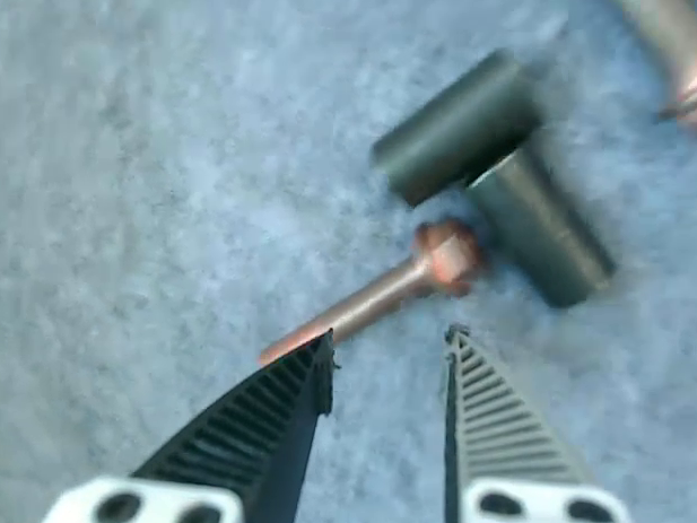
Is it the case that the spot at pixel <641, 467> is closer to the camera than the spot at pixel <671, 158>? Nope.
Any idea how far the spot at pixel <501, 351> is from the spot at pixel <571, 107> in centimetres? Roughly 6.2 centimetres.
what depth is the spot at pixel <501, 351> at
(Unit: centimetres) Roughly 13.3 centimetres.
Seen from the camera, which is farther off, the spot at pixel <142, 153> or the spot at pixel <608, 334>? The spot at pixel <142, 153>.
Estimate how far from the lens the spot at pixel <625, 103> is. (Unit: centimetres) Roughly 10.4 centimetres.
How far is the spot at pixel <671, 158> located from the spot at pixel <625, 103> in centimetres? Roughly 1.5 centimetres.
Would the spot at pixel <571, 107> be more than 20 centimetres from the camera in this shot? Nope.
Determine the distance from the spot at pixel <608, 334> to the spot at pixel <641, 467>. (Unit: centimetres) Roughly 3.9 centimetres.
